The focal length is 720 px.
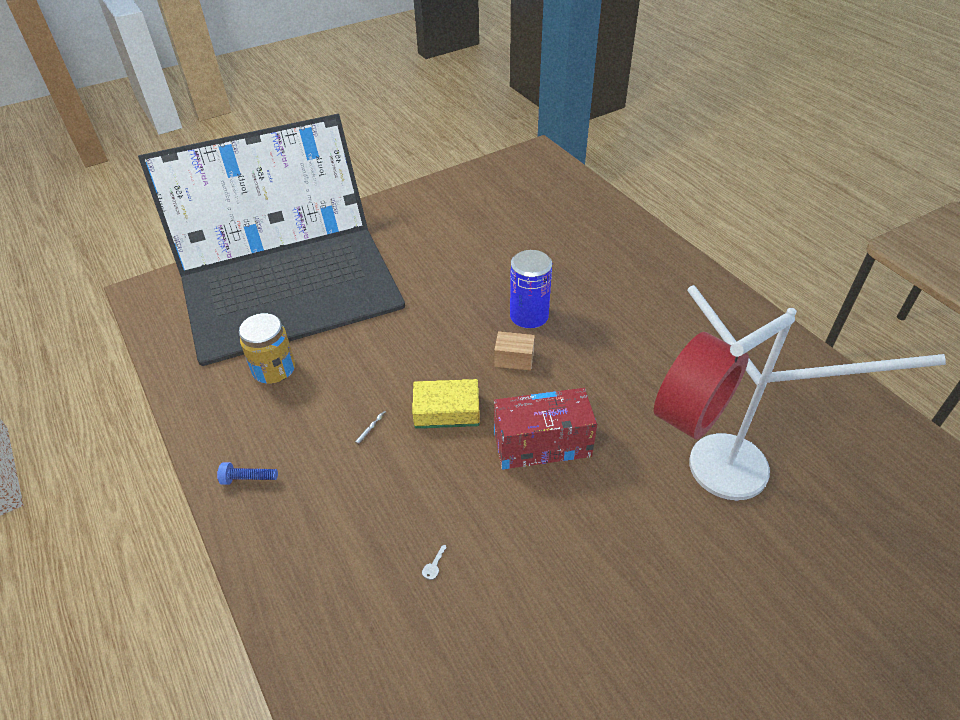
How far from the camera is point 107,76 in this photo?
3765 millimetres

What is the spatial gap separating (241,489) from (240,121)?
291.6 cm

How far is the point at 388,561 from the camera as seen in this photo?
92.3cm

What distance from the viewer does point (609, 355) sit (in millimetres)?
1166

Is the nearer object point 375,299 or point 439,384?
point 439,384

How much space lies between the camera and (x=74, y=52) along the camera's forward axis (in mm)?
3622

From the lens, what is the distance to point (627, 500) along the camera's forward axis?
3.212 feet

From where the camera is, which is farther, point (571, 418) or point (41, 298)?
point (41, 298)

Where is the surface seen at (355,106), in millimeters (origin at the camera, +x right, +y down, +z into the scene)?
(-615, -1252, 3545)

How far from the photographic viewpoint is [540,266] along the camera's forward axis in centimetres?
113.3

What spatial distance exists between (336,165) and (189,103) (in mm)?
2715

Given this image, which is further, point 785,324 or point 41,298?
point 41,298

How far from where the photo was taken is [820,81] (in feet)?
11.936

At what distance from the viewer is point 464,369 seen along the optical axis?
115.1cm

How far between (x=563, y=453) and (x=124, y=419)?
5.579ft

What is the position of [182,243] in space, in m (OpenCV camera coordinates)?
(-0.534, -0.209, 1.288)

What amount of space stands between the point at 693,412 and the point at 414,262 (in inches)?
29.41
